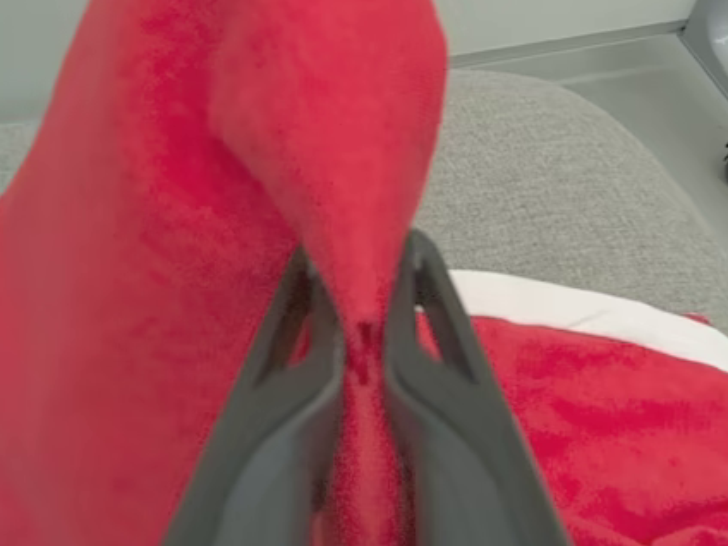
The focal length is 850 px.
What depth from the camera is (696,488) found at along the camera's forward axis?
9.28 inches

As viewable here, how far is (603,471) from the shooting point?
9.11 inches

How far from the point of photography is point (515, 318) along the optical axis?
250 mm

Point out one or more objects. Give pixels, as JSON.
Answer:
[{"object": "garment", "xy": [246, 139]}]

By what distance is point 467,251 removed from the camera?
30.3 centimetres

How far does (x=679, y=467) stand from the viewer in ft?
0.78

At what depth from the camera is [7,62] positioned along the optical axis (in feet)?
2.11

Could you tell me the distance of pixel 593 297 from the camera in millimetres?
264
